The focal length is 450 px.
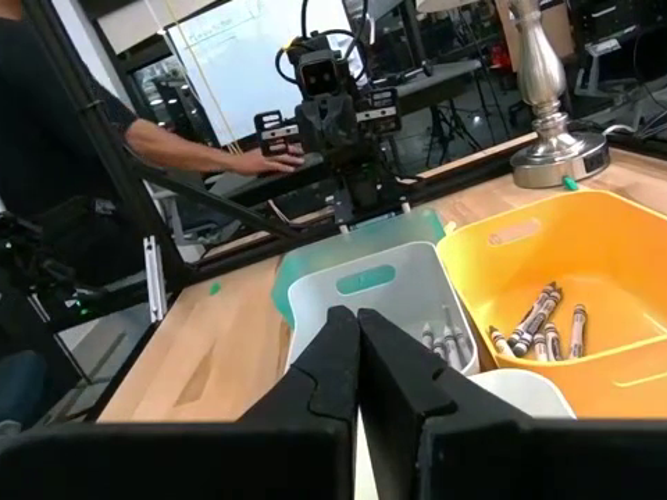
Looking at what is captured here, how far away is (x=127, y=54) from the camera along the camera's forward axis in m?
3.475

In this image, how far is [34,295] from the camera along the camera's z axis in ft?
2.546

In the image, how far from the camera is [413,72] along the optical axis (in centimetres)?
119.3

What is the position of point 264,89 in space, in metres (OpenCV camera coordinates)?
(-0.501, -1.165, 3.250)

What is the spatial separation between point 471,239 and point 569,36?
238.9cm

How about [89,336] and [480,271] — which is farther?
[89,336]

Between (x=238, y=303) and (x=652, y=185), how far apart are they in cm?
53.7

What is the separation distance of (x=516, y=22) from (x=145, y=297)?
0.727m

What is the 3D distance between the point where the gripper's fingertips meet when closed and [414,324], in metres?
0.330

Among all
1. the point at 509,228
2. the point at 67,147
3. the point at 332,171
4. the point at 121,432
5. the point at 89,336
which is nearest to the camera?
the point at 121,432

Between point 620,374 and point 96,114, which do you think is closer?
point 620,374

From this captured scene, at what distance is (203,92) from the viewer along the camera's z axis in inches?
129.27

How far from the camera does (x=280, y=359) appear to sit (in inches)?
18.44

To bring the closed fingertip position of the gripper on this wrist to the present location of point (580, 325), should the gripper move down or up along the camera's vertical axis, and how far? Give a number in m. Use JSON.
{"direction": "down", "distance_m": 0.039}

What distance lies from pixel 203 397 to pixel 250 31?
10.521 ft

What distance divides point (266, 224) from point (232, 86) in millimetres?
2810

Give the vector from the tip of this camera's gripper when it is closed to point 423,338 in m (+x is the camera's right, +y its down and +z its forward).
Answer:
(0.072, 0.060, 0.293)

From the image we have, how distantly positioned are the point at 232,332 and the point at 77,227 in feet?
1.841

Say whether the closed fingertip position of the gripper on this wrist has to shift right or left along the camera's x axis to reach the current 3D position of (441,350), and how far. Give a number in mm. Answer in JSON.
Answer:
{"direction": "right", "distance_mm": 82}

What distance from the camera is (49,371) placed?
1.639 meters

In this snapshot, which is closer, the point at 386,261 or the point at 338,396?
the point at 338,396

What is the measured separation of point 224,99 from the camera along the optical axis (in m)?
3.284

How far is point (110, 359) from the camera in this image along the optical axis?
279.6 cm

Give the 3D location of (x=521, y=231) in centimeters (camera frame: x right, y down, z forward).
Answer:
(16.5, -1.6, 40.0)

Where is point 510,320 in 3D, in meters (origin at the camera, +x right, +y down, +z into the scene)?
(0.151, 0.060, 0.388)

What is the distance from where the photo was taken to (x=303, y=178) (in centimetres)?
116.4

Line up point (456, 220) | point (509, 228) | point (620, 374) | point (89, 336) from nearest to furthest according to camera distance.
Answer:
1. point (620, 374)
2. point (509, 228)
3. point (456, 220)
4. point (89, 336)
